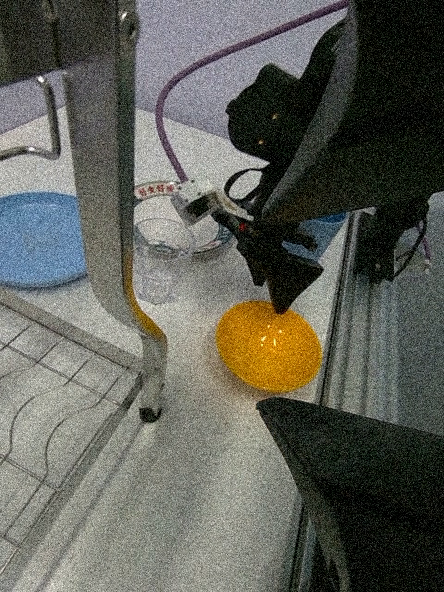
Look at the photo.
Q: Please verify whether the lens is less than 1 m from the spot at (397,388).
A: Yes
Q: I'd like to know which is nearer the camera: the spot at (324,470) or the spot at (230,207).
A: spot at (324,470)
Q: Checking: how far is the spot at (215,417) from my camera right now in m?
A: 0.400
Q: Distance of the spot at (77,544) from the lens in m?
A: 0.300
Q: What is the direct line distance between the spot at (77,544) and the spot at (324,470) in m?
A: 0.305
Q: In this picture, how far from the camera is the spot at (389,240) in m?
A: 0.644
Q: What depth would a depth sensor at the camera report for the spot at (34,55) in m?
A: 0.094
